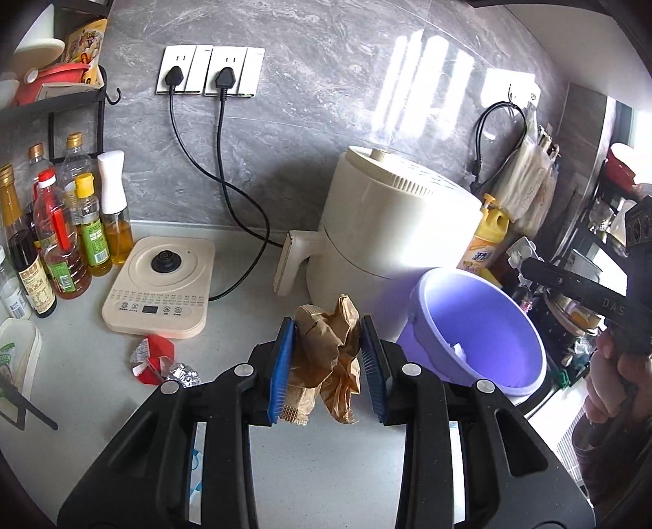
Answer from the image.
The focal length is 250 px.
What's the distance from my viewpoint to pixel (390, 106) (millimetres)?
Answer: 393
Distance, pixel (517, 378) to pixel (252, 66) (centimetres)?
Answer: 58.0
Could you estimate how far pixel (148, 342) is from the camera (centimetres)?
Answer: 24.8
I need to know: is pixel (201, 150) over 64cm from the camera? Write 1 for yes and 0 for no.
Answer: 0
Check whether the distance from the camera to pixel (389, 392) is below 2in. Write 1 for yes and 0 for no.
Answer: 0
